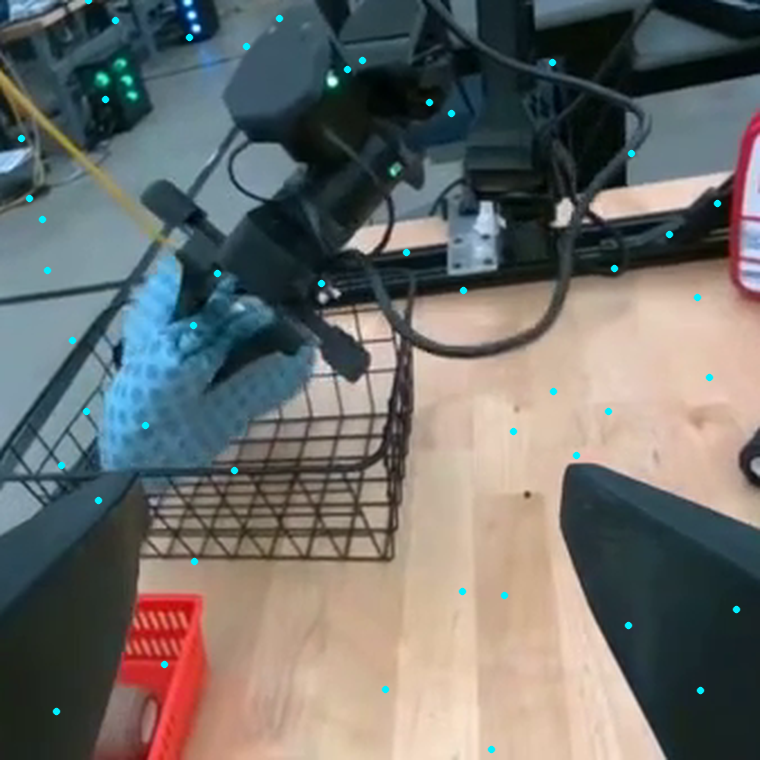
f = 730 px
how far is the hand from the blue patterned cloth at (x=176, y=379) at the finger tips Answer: 14.0 in
